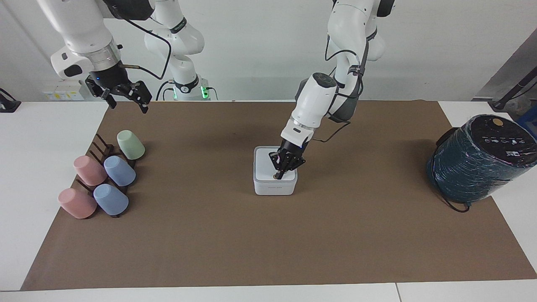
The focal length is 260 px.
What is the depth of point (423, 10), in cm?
155.2
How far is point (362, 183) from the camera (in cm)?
99.0
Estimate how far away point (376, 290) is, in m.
0.777
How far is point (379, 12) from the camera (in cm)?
83.1
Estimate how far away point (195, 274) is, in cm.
79.2
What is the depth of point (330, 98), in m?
0.677
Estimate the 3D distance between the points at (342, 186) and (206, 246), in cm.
53.9
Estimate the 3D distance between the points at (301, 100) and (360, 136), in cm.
53.4
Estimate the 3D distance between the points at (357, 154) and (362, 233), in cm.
33.2
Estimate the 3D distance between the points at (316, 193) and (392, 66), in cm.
140.0
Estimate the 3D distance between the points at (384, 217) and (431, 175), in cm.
26.3
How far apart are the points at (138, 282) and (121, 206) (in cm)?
25.4
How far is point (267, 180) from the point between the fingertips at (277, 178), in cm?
3.3
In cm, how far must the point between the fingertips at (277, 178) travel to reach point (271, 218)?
15.4
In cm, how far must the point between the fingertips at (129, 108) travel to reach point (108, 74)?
15.6
